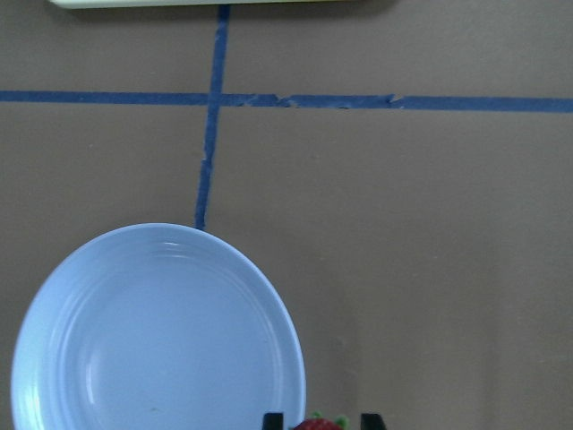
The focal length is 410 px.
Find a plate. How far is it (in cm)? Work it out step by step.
Pixel: (157, 340)
Opposite edges: (21, 326), (294, 326)
Apparent size = 294 - 21 = 273 px
Actual size ≈ 18.8 cm
Distance from the camera = focal length · actual size / apparent size = 410 · 18.8 / 273 = 28.2 cm
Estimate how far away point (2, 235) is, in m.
0.33
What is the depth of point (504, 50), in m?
0.28
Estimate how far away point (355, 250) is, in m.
0.28
